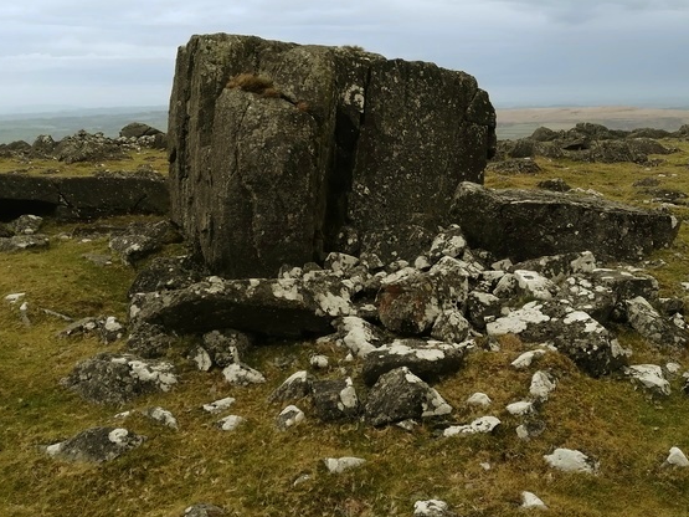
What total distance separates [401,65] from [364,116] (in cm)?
187

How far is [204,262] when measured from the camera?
54.7 feet

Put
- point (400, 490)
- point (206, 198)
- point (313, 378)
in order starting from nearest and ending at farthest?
point (400, 490), point (313, 378), point (206, 198)

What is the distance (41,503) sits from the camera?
8.84 meters

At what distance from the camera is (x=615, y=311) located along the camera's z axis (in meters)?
13.2

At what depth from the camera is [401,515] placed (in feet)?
26.3

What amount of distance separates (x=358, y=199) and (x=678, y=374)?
9.14 meters

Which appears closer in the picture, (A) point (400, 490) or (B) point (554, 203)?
(A) point (400, 490)

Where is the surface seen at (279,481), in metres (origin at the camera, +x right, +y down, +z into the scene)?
(-0.87, 3.02, 8.82)

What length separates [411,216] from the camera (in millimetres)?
17928

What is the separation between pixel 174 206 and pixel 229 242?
6.27 metres

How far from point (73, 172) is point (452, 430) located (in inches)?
1332

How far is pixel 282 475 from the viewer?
8.97 metres

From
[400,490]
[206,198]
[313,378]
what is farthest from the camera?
[206,198]

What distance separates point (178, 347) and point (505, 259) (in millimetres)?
8478

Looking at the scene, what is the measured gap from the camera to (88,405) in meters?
11.4

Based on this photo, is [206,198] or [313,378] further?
[206,198]

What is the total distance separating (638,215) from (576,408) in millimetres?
10134

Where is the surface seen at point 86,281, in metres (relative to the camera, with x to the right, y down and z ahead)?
(-6.76, 0.61, 17.45)

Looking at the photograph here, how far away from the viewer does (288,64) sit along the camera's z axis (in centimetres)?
1659

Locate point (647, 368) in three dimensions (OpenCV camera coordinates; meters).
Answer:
(5.37, 1.95, 11.21)

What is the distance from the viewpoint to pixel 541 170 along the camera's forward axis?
131 ft
